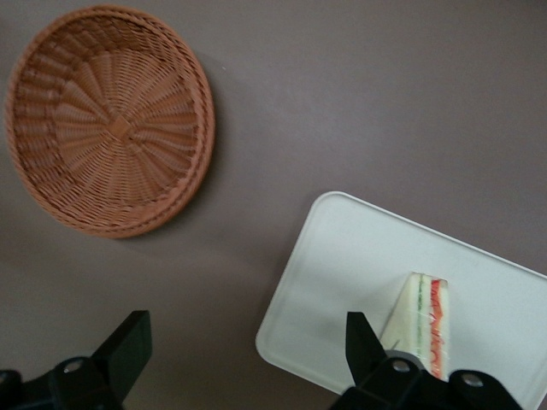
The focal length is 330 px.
Is it more than 1 meter from the camera to point <338, 252>? Return a boolean. False
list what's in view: A round woven basket, a white tray, a sandwich wedge and two black gripper fingers on a grey-brown surface.
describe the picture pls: A view down at a plain grey-brown surface with a brown wicker basket at upper left, a white tray with a sandwich wedge on it at lower right, and black gripper fingers along the bottom edge.
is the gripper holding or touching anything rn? Doesn't look like it's holding anything
